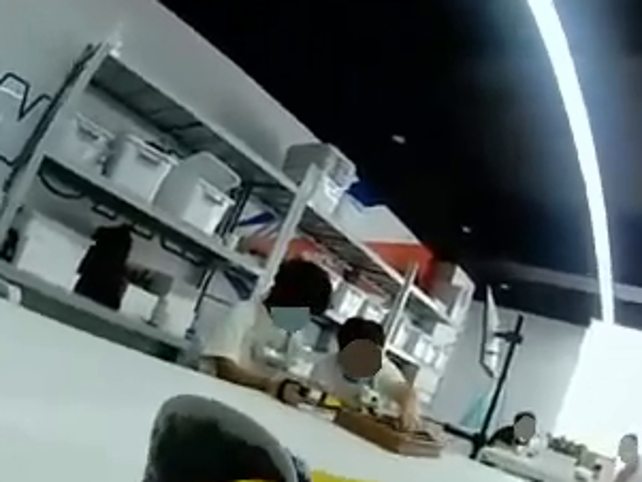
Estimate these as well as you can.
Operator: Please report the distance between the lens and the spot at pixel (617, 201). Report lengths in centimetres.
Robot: 315 cm
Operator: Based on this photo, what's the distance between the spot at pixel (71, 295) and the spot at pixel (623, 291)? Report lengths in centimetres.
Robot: 519 cm
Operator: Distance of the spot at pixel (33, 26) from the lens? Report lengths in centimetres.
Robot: 201 cm
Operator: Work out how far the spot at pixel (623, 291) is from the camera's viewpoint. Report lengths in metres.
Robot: 4.24 m
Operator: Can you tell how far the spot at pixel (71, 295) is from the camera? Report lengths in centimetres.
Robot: 189 cm
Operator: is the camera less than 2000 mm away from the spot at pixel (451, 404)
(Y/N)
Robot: N
